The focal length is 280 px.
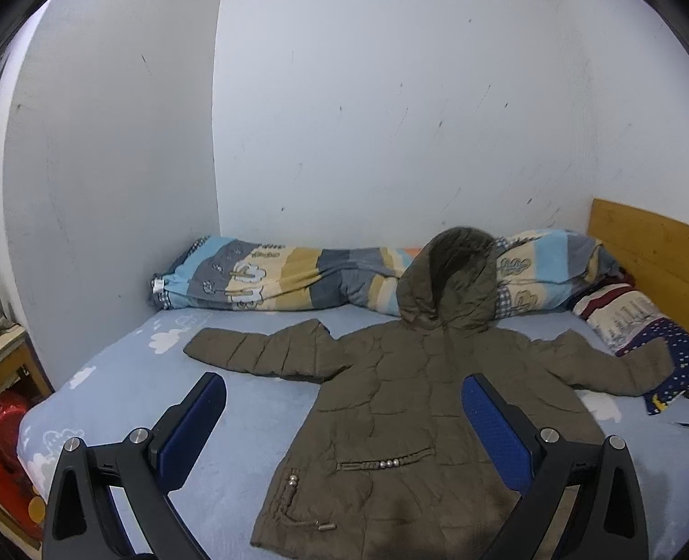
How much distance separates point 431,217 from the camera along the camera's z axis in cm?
119.6

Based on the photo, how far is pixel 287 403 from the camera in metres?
0.488

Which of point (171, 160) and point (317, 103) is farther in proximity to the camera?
point (317, 103)

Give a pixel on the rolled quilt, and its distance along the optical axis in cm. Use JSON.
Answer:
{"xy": [278, 281], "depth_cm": 89.3}

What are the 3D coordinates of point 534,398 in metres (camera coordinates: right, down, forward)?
(0.355, 0.216, 0.396)

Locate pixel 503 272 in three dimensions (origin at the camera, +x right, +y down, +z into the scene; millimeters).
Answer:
(520, -31, 809)

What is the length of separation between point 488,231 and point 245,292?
106.7 centimetres

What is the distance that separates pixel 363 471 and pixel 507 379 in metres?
0.328

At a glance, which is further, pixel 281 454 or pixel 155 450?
pixel 281 454

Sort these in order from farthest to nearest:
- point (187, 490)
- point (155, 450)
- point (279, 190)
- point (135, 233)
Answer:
1. point (279, 190)
2. point (135, 233)
3. point (187, 490)
4. point (155, 450)

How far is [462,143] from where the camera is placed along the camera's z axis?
1.050 m

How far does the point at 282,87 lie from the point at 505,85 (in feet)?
3.404

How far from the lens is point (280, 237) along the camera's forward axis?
4.432ft

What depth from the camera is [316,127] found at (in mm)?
1134

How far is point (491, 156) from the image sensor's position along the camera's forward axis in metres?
1.041

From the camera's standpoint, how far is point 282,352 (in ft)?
1.968

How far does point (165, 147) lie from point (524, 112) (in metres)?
1.575

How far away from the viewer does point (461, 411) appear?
40.6 centimetres

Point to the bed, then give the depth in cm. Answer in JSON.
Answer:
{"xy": [119, 399], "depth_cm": 44.2}
